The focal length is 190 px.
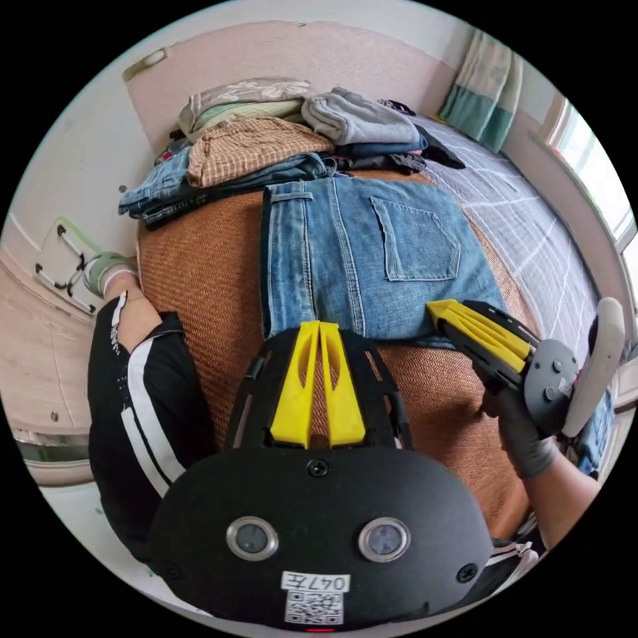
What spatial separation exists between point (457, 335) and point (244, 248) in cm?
45.1

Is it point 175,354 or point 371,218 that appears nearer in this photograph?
point 175,354

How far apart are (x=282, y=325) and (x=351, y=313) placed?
0.12 m

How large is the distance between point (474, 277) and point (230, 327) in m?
0.58

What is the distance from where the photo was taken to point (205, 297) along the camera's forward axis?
347 millimetres

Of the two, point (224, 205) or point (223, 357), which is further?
point (224, 205)

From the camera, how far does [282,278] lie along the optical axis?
0.32 meters

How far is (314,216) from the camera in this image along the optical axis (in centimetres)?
35.4

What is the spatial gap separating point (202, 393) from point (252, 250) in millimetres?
315

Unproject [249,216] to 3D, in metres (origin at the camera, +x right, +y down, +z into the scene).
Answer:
(-0.182, -0.276, 0.402)

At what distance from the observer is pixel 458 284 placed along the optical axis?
358 millimetres

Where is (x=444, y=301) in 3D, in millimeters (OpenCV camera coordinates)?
(239, -48, 316)

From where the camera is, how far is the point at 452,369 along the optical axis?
1.119 feet

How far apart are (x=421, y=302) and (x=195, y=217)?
0.61 meters

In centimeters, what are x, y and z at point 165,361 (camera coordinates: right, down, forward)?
(-26.7, 6.1, 24.9)

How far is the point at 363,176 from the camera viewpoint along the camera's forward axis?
1.578 ft

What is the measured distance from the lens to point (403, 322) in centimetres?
32.2

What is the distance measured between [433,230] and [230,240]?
0.50 meters

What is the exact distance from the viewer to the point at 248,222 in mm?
397

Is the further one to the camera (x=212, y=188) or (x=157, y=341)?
(x=212, y=188)

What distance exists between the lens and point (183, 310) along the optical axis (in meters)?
0.34
